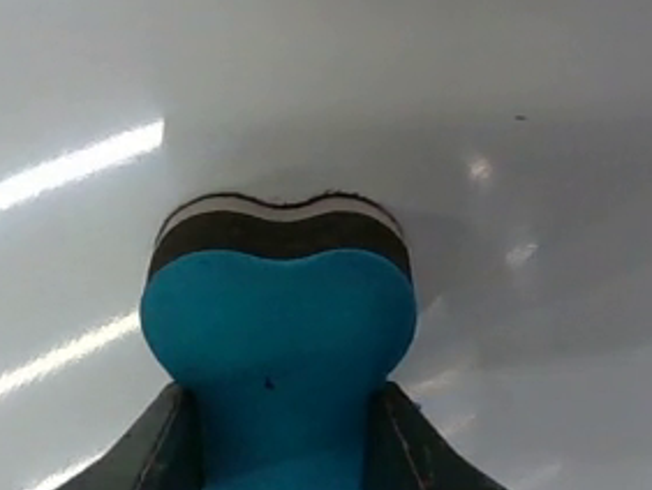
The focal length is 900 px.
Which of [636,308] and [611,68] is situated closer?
[611,68]

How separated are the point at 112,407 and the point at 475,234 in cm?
7.3

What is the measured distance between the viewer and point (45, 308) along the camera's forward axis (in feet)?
0.50

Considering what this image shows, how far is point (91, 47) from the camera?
5.14 inches

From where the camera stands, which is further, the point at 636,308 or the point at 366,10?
the point at 636,308

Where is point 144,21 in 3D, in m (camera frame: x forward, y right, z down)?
(0.129, -0.026, -0.032)

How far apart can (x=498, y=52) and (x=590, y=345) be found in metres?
0.06

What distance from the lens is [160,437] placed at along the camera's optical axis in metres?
0.11

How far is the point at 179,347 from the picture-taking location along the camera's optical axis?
0.14 meters

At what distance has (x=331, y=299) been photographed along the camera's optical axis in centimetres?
13.3

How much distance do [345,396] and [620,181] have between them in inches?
2.14

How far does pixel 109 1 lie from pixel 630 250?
0.09m

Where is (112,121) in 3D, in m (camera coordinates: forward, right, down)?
(0.136, -0.032, -0.019)

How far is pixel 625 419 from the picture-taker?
0.544 feet

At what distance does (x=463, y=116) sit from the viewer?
137 millimetres

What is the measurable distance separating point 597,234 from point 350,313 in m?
0.04

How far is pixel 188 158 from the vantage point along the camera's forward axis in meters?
0.14

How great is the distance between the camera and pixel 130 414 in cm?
16.4

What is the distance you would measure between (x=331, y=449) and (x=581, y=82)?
6.9 centimetres

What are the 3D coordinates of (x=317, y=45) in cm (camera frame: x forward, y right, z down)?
(13.1, -0.1, -2.9)
